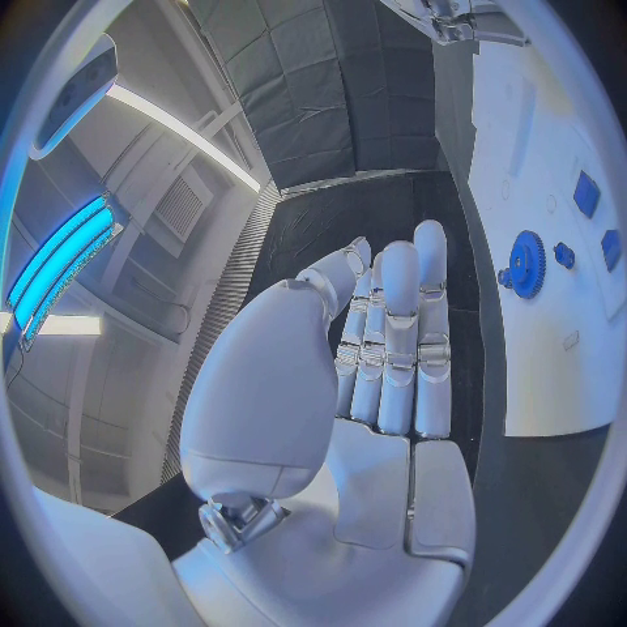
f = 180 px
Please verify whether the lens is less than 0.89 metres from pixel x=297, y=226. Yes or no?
No.
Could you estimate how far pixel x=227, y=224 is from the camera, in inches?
64.6 inches.
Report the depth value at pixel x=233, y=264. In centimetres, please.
134.3 centimetres.
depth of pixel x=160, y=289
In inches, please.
51.2 inches.
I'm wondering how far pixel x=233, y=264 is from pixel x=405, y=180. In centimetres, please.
137.4 centimetres.
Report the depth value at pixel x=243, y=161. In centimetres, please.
214.3 centimetres.
